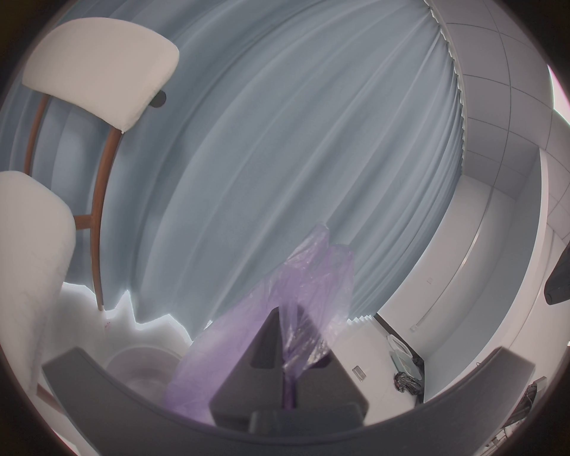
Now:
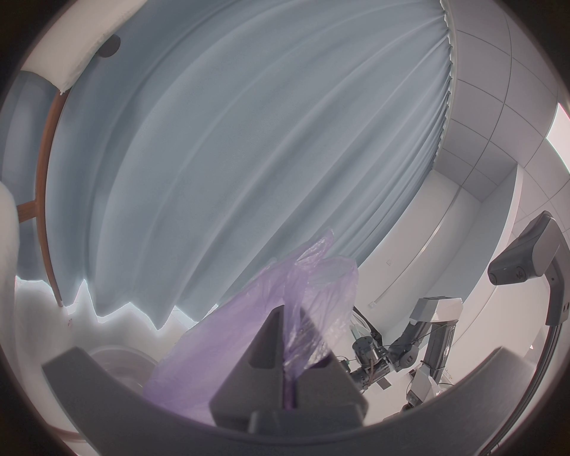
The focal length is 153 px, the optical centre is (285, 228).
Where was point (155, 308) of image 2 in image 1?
[192, 321]
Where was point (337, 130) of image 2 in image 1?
[353, 151]
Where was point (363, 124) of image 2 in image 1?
[377, 142]
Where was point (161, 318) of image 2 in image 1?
[196, 331]
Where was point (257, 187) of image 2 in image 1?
[287, 210]
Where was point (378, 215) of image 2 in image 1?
[411, 230]
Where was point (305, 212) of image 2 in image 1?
[334, 231]
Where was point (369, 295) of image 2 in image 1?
[411, 318]
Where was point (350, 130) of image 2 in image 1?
[365, 149]
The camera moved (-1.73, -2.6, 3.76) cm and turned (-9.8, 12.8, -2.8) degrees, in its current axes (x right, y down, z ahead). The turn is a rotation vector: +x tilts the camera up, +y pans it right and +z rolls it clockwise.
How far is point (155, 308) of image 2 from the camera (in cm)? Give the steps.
In image 1: (192, 321)
Lens distortion: too large to triangulate
Depth by eye ≈ 37.7 cm
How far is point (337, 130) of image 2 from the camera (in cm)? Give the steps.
In image 1: (353, 151)
Lens distortion: too large to triangulate
Depth by eye ≈ 38.8 cm
